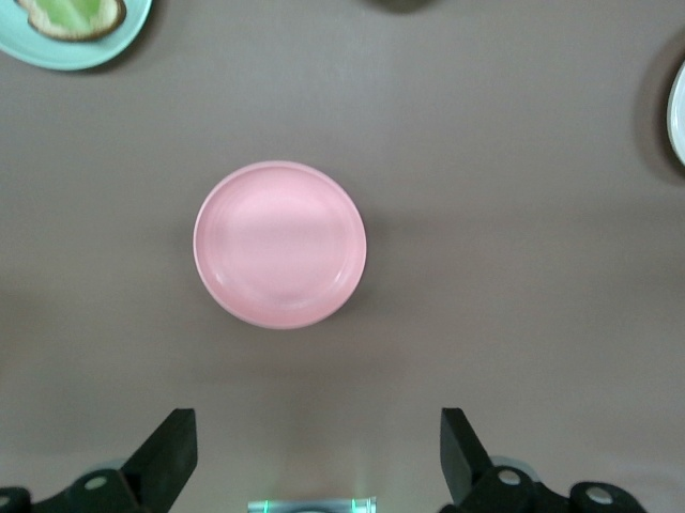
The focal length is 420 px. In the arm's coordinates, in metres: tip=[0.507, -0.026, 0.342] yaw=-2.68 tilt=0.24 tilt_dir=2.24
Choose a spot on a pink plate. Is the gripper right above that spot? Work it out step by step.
Pink plate: at (280, 244)
Spot straight below the gripper: (321, 221)
Error right in the picture ≈ -0.049 m
Error up in the picture ≈ -0.027 m
Picture right, in the arm's axes = (cos(yaw), sin(yaw)) = (cos(-2.68), sin(-2.68)) = (-0.895, -0.445)
Picture up, in the arm's axes = (-sin(yaw), cos(yaw)) = (0.445, -0.895)
Move = error right × picture right + error up × picture up = -0.049 × (-0.895, -0.445) + (-0.027) × (0.445, -0.895) = (0.032, 0.046) m
Target = tip + move = (0.507, -0.026) + (0.032, 0.046) = (0.539, 0.020) m
Length of the move = √(0.032² + 0.046²) = 0.056 m
Lined up (within 0.02 m)? 0.056 ≥ 0.02, so no
